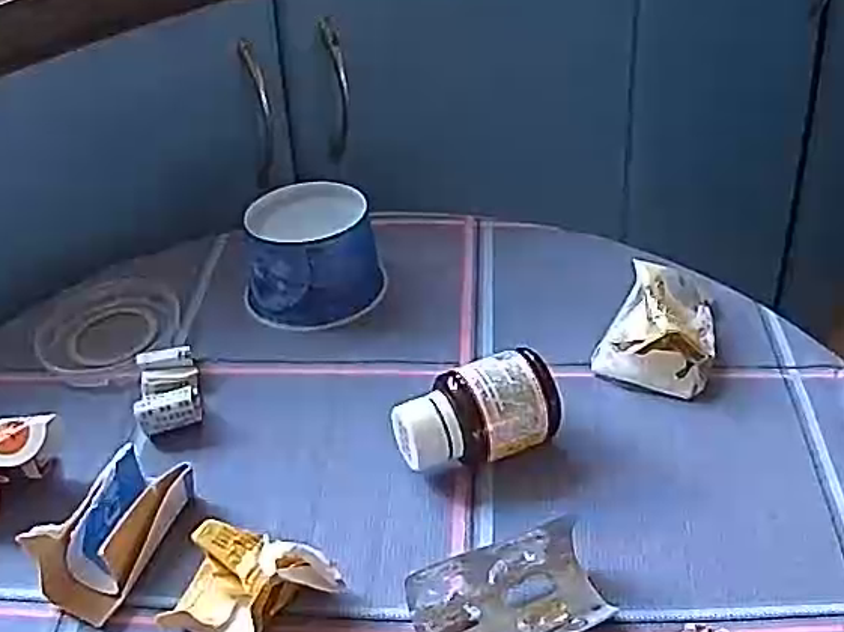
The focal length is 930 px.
Starting at the brown pill bottle seen at (x=477, y=411) in the picture, which horizontal direction leads away from the blue paper cup, right or left?
Answer:
Right.
Tallying items from right to left across the image, does the brown pill bottle seen at (x=477, y=411) get tallied before the blue paper cup?
Answer:
Yes.
